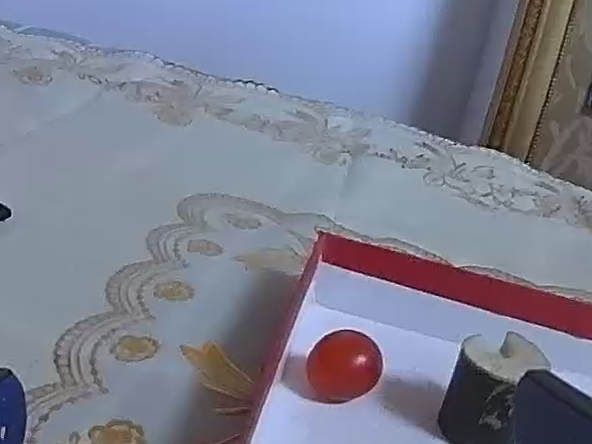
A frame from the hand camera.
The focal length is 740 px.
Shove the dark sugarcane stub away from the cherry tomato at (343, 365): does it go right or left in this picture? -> right
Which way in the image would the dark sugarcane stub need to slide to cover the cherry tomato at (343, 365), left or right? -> left
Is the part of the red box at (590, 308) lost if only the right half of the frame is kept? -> no
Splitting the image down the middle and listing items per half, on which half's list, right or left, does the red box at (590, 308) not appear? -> left
